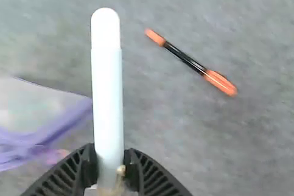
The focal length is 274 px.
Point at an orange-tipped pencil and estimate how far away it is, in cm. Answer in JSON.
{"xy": [188, 61], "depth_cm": 35.9}
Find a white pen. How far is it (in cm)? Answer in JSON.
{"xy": [106, 86], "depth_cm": 12.0}
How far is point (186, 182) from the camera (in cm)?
32.3
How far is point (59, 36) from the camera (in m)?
0.386
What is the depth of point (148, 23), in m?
0.381
